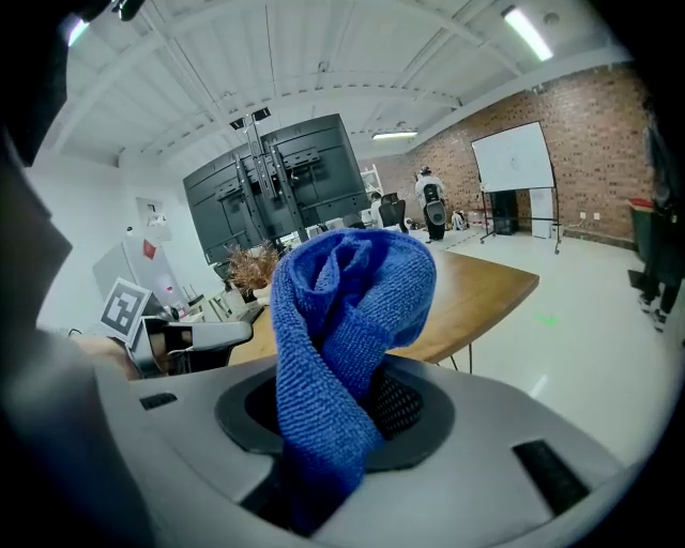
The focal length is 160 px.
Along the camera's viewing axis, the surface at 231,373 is 2.5 inches out.
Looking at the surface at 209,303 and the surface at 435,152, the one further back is the surface at 435,152.
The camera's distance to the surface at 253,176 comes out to 30.4 inches.
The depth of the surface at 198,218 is 34.7 inches.
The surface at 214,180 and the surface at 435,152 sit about 178.2 inches from each other.
